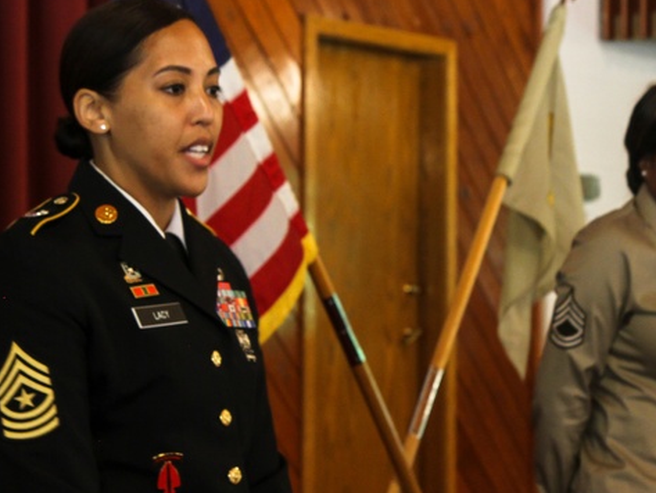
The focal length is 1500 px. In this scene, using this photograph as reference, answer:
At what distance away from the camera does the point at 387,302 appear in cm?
656

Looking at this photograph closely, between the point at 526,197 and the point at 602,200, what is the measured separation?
352 centimetres

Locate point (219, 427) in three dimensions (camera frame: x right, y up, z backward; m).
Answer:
(-0.13, -0.21, -1.79)

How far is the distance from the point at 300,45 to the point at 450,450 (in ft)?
6.39

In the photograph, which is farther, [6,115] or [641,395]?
[6,115]

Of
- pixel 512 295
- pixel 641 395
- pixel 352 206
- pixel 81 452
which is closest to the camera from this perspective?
pixel 81 452

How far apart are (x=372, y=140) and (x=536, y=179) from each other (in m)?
2.39

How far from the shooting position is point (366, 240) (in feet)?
21.2

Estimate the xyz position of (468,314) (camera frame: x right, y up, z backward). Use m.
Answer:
(0.64, -0.31, -6.83)

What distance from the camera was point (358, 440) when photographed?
6.38 m

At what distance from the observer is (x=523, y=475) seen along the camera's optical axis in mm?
7120

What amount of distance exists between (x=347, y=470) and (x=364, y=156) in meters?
1.33

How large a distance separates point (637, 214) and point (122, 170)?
144 centimetres

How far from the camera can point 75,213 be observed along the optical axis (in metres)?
1.78

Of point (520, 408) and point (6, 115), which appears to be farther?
point (520, 408)

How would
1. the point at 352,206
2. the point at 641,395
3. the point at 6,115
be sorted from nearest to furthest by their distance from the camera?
the point at 641,395, the point at 6,115, the point at 352,206

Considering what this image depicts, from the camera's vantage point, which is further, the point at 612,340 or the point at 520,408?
the point at 520,408

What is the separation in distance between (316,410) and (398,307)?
703mm

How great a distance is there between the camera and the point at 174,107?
5.92 ft

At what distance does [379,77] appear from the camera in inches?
257

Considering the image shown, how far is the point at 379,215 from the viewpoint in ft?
21.4

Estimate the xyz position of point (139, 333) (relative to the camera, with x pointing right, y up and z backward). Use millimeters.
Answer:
(-214, -99, -1726)

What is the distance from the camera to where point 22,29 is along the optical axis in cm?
504
